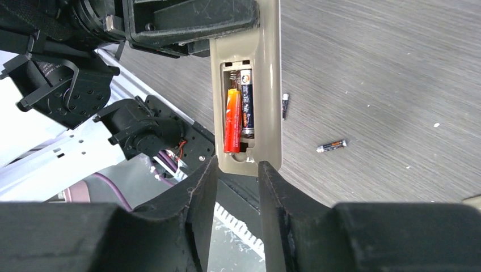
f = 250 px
Prompt: How far to the left or right of where the gripper is pointing is the black battery at column 246, row 73?
Response: 0.6 centimetres right

Prompt: How far must I translate sideways so my jaws align with the red-orange battery at column 232, row 106?
Response: 0.3 centimetres left

Prompt: Along the tool's pointing axis, how far past the tip is the red-orange battery at column 232, row 106?
Response: 3.6 centimetres

Prompt: distance from camera to the black battery at column 246, row 73?
Response: 15.8 centimetres

